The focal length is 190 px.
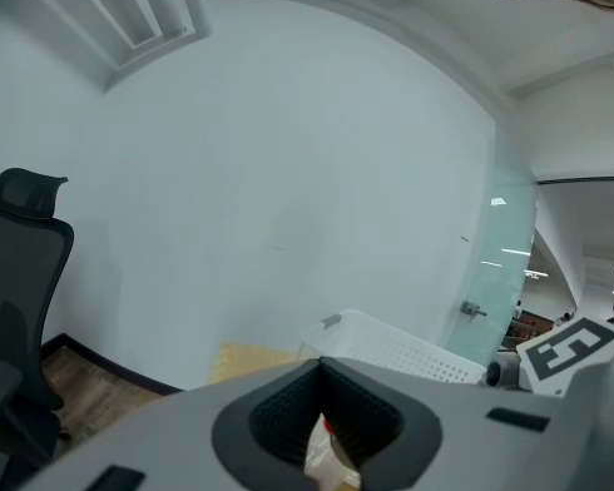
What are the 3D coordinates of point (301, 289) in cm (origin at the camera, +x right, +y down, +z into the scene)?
(-2.6, 19.9, 82.7)

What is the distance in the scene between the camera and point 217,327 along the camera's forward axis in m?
0.779

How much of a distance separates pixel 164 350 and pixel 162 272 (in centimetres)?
40.8

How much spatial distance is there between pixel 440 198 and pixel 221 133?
1.132 meters

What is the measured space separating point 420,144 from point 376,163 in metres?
0.316

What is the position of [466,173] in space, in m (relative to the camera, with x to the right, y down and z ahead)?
(0.979, -0.477, 0.932)

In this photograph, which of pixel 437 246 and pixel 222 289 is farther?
pixel 437 246

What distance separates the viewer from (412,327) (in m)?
0.951

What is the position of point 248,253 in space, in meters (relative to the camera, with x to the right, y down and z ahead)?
(-0.245, 0.032, 0.781)

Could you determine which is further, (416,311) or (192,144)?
(416,311)

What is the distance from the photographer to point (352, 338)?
1.411 ft

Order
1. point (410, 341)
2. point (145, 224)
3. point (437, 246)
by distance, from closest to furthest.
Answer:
point (410, 341) < point (145, 224) < point (437, 246)

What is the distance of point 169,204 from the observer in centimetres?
71.1

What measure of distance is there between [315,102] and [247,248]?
0.726 meters

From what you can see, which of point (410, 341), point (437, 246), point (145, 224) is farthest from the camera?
point (437, 246)

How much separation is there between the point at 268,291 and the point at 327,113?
84.7cm

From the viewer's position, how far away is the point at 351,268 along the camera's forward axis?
0.857 meters

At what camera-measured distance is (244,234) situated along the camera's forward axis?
773mm

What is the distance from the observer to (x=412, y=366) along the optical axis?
13.92 inches

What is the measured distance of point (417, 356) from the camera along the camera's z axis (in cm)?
35.3

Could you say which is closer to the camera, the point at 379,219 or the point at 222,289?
the point at 222,289

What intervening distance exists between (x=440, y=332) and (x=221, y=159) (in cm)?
156.5

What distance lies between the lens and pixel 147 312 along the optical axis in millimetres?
717
